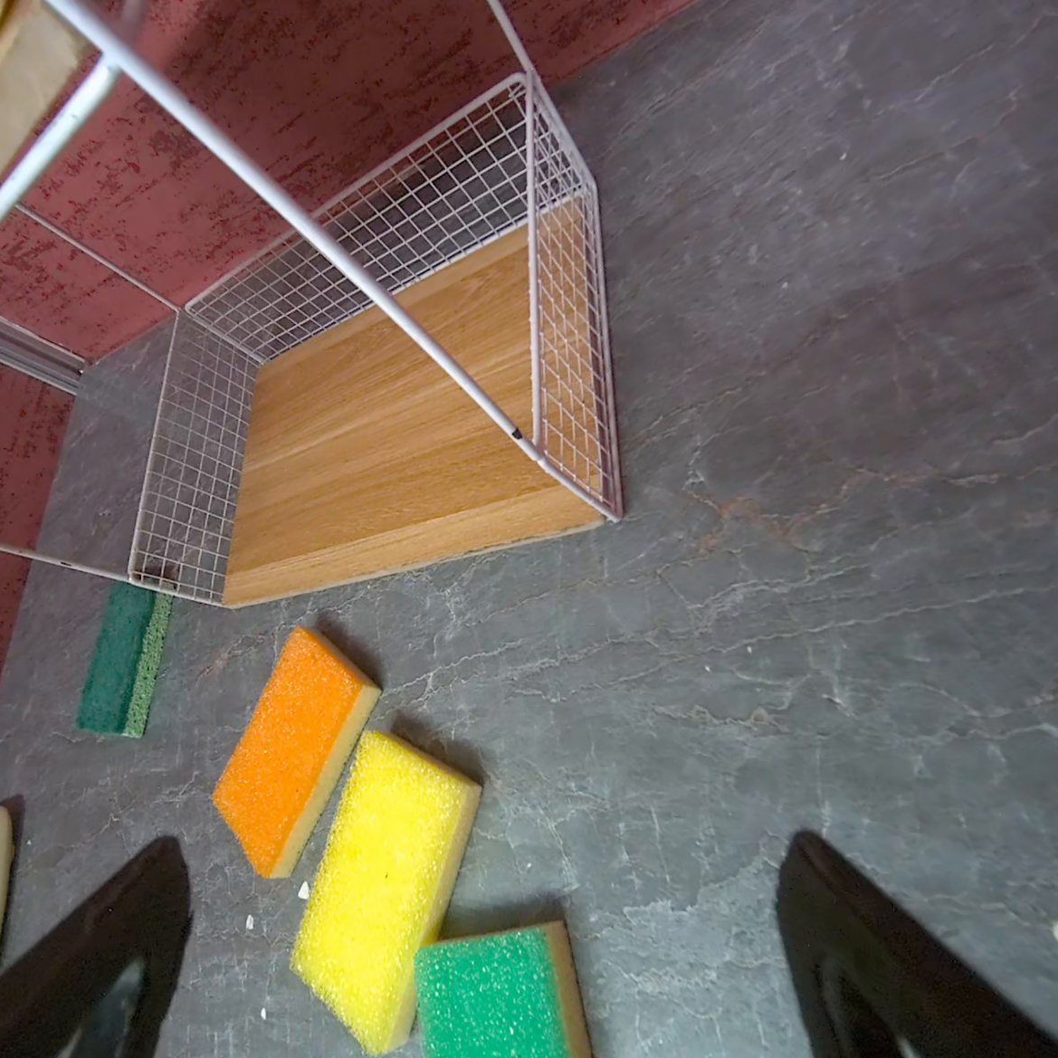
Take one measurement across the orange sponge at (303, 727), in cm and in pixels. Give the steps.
Real span ≈ 12.1 cm
Endpoints: (244, 849), (340, 653)
Span in pixels = √((340 - 244)² + (849 - 653)²) = 218 px
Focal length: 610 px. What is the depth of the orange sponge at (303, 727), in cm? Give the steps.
Distance from the camera = focal length × real span / span in pixels = 610 × 12.1 / 218 = 33.9 cm
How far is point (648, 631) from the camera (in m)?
0.27
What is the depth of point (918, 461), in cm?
23.3
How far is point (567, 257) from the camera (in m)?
0.34
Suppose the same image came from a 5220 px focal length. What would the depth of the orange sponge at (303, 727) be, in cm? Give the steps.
Distance from the camera = focal length × real span / span in pixels = 5220 × 12.1 / 218 = 289.7 cm
